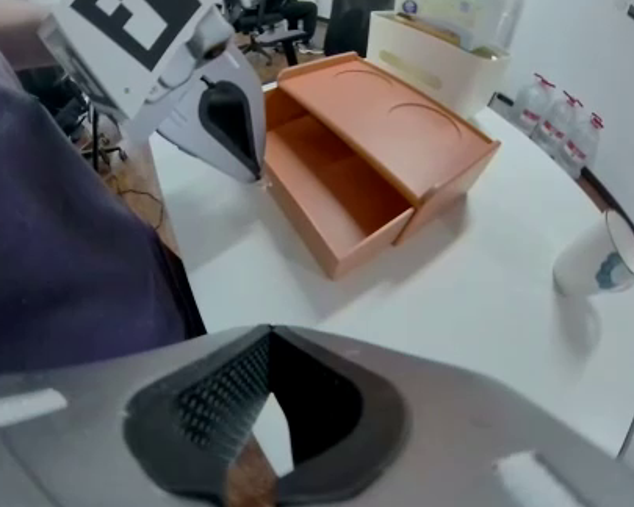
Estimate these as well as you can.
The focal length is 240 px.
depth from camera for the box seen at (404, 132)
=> 198 millimetres
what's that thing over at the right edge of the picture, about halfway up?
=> it's a white cup with a blue design on it.
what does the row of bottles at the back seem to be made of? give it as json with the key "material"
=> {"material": "clear plastic"}
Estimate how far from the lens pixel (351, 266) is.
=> 202 millimetres
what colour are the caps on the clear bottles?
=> the caps on the bottles are red.
